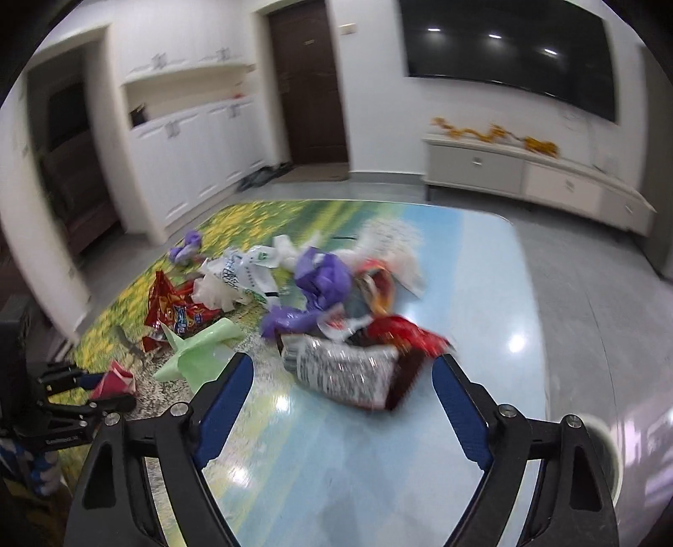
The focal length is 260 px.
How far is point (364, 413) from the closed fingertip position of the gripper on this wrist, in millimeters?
63

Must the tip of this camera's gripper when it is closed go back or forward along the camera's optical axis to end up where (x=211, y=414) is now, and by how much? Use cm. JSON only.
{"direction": "back", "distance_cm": 6.1}

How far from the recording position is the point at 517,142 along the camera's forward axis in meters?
1.18

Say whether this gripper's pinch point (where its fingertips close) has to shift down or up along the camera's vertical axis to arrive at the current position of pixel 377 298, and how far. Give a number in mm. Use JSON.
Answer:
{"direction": "up", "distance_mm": 26}

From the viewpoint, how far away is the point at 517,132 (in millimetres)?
1175

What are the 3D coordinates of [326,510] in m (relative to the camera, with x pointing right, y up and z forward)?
(-0.009, -0.134, 0.112)

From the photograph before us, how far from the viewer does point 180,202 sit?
5.654 feet

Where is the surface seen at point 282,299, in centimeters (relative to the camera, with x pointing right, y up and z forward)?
(-6.1, -1.3, 26.6)

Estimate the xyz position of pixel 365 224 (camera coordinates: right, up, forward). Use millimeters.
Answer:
(34, 89, 366)

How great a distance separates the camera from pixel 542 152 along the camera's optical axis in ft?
3.57

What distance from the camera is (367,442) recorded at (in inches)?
5.76

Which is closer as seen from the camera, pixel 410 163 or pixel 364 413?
pixel 364 413

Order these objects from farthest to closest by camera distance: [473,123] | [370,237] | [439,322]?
[473,123], [370,237], [439,322]

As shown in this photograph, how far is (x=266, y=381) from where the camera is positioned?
0.19 m

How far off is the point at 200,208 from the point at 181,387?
2.19 m

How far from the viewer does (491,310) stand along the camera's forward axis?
0.702ft

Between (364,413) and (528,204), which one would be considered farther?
(528,204)

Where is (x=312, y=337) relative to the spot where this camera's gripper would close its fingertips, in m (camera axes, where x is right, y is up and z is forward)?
(-0.022, 0.000, 0.057)

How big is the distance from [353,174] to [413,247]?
1825 mm

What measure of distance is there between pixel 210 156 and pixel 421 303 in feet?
7.72

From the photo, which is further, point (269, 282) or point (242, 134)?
point (242, 134)

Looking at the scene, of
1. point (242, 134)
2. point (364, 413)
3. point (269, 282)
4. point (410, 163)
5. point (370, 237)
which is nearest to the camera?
point (364, 413)

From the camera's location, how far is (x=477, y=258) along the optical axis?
0.902 ft

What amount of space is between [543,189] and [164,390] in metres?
1.80

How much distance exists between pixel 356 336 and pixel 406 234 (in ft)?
0.65

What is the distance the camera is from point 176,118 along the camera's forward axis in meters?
1.41

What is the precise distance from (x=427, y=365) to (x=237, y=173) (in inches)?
102.71
